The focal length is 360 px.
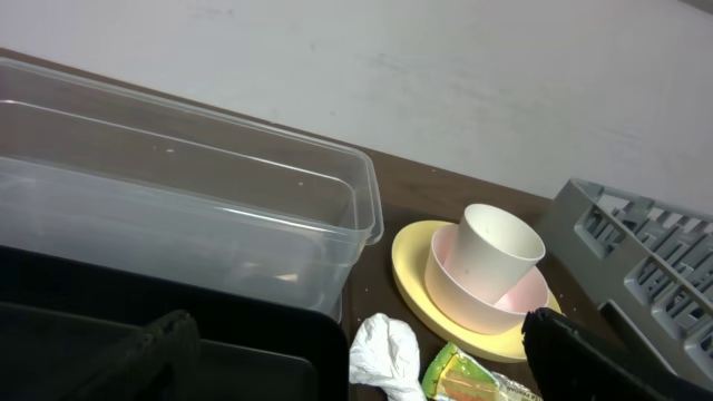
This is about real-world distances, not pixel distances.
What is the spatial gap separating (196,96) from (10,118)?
28.1cm

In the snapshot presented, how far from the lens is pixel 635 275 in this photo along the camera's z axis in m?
0.38

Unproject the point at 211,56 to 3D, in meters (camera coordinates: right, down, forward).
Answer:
(-0.217, -0.213, 0.526)

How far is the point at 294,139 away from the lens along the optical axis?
1.059ft

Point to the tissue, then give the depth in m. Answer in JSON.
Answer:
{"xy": [383, 351], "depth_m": 0.252}

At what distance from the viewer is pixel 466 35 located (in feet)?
1.73

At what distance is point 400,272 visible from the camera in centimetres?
35.4

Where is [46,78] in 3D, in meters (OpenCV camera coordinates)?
(-0.245, -0.096, 0.280)

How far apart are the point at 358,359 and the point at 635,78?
0.63 metres

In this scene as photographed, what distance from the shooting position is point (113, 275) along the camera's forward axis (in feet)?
0.73

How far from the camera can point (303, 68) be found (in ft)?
1.77

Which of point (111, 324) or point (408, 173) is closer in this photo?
point (111, 324)

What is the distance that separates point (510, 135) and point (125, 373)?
0.64m

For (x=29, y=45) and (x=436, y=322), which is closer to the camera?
(x=436, y=322)

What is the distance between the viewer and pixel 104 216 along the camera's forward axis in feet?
0.69

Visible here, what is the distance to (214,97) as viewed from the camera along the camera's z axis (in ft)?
1.83

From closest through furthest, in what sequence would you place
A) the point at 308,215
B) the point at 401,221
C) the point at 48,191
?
the point at 48,191
the point at 308,215
the point at 401,221

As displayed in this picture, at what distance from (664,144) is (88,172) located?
2.790 feet

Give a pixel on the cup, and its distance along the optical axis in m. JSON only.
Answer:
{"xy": [497, 251], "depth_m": 0.292}
